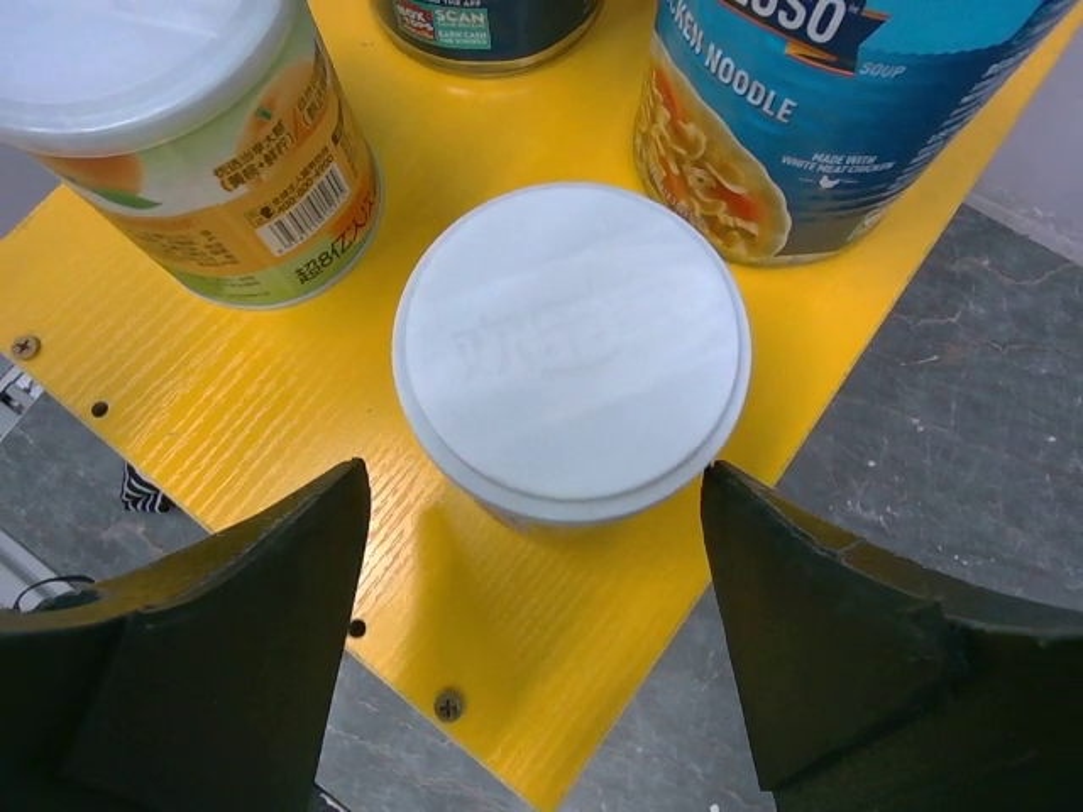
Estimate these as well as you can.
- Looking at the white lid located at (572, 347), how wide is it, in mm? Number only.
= 64
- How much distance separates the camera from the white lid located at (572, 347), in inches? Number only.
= 4.6
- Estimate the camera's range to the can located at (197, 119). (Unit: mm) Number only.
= 127
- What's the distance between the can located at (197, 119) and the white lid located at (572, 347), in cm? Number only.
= 8.6
